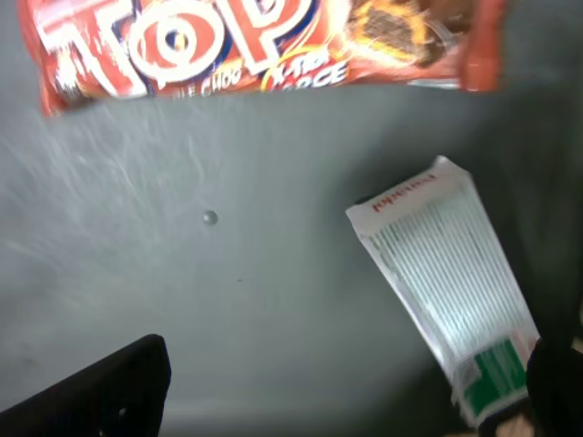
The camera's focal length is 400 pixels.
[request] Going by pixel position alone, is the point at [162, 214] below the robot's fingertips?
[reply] no
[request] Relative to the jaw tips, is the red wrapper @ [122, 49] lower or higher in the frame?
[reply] higher
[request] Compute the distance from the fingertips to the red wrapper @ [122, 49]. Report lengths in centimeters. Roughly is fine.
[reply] 13 cm
